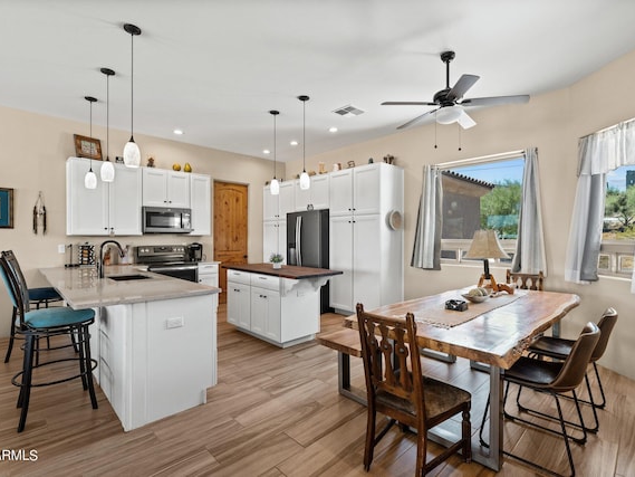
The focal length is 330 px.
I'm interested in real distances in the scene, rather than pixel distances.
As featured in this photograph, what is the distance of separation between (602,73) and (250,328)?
455 cm

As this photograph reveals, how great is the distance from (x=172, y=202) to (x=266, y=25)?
3449 mm

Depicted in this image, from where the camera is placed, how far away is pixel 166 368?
7.68 ft

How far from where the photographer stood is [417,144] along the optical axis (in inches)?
196

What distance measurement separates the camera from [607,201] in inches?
131

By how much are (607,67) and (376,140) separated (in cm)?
296

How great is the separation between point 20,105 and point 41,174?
33.6 inches

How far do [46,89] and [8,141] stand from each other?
109 centimetres

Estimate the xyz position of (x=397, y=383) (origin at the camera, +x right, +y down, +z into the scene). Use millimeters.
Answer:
(420, 760, 1734)

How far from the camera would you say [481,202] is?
14.8 feet

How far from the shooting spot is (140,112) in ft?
14.0

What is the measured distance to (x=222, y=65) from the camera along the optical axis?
10.2 ft

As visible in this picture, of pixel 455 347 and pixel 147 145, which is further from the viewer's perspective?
pixel 147 145

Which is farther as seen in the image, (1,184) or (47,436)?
(1,184)

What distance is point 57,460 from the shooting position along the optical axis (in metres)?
1.89

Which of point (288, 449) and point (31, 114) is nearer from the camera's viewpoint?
point (288, 449)

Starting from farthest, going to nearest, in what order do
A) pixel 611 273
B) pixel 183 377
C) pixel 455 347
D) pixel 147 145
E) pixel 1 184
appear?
pixel 147 145 → pixel 1 184 → pixel 611 273 → pixel 183 377 → pixel 455 347

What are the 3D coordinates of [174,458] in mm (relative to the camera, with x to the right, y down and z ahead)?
(-835, 1285, 1922)

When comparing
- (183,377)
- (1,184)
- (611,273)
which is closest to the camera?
(183,377)

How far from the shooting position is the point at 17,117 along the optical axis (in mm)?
4174

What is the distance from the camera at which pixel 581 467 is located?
185 cm

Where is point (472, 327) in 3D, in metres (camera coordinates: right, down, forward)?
(0.93, 0.54, 1.99)

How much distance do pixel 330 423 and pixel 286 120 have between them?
12.4ft
